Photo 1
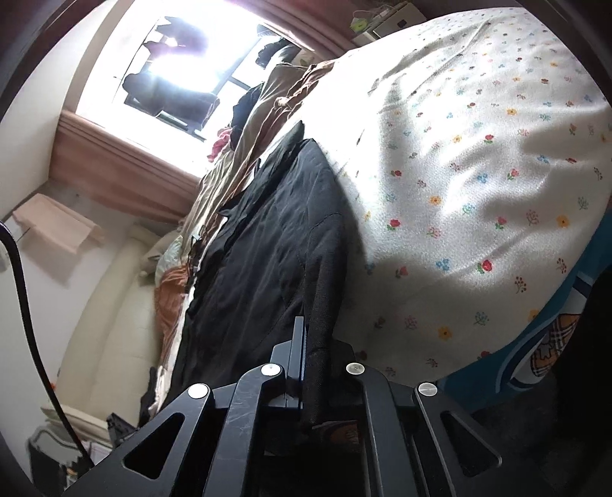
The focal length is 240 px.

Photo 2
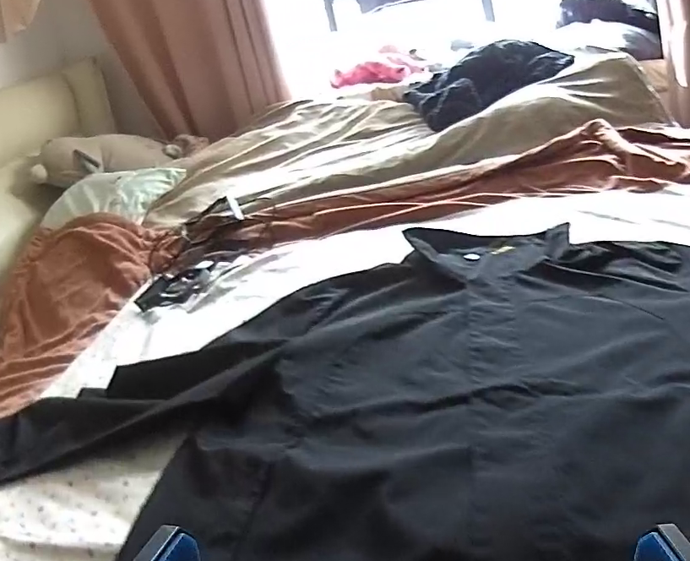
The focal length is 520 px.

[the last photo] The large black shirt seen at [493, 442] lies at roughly 14 inches from the camera.
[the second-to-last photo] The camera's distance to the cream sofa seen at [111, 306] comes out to 46 inches.
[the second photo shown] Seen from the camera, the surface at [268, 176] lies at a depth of 51 inches.
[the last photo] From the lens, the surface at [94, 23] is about 64 inches away.
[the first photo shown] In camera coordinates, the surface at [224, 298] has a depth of 12 inches.
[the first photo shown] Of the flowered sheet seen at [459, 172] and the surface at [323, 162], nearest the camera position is the flowered sheet seen at [459, 172].
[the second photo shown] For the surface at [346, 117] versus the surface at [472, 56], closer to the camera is the surface at [472, 56].
